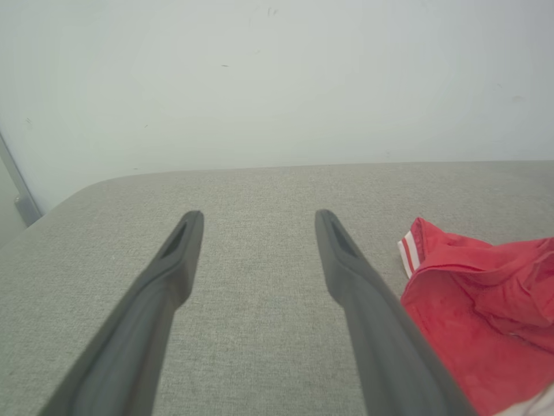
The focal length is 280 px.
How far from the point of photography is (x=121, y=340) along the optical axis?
6.0cm

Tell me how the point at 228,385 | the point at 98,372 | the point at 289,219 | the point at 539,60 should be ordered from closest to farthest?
the point at 98,372 < the point at 228,385 < the point at 289,219 < the point at 539,60

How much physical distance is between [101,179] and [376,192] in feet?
2.38

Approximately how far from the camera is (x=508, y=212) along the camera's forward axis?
33.4 cm

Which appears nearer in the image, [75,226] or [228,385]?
[228,385]

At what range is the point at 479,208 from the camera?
34.3cm

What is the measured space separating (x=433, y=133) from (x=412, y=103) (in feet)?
0.31

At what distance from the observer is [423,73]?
1.960 ft

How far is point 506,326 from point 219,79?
629 millimetres

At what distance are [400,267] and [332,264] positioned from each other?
0.707ft

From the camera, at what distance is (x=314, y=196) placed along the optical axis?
394 millimetres

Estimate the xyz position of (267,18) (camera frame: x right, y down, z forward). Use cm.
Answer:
(-1.9, -38.5, 55.2)

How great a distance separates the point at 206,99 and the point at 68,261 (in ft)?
1.50

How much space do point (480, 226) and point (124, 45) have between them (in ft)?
2.37

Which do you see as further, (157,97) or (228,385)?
(157,97)

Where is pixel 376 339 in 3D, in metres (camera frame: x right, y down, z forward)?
(0.022, 0.029, 0.062)

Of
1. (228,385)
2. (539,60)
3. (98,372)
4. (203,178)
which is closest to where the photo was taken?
(98,372)

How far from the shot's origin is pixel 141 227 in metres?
0.35

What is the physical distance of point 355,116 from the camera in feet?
2.13

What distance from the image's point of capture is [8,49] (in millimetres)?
583

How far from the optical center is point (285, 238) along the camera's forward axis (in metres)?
0.32

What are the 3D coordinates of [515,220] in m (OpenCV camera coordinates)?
(0.273, 0.014, 0.320)

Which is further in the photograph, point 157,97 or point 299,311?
point 157,97
